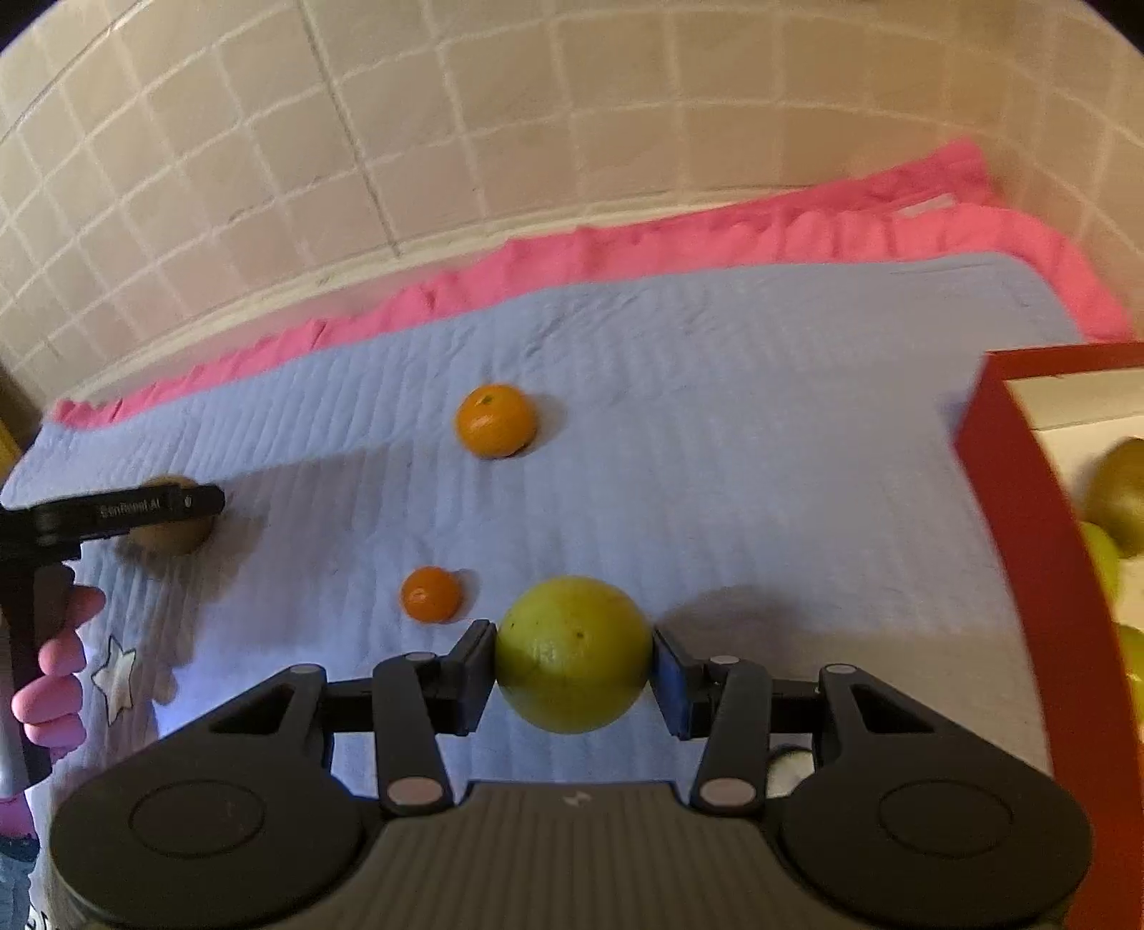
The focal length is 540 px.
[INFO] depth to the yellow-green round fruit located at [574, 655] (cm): 12.0
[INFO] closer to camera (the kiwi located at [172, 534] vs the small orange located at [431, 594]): small orange
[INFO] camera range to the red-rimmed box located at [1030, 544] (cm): 17.0
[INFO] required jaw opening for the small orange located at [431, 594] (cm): 2.9
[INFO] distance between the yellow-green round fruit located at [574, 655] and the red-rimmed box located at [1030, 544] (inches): 8.0
